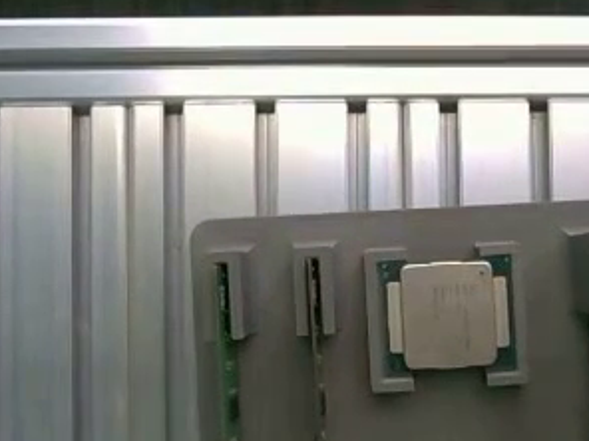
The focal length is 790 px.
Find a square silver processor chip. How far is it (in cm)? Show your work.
Location: (444, 310)
Edges: (441, 262), (446, 367)
Size in pixels = sqrt((446 - 441)^2 + (367 - 262)^2) = 105 px
True size ≈ 4.3 cm
Depth = focal length * true size / size in pixels = 790 * 4.3 / 105 = 32.4 cm
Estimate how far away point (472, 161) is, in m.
0.342
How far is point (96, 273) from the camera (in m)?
0.337
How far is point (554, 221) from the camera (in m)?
0.337
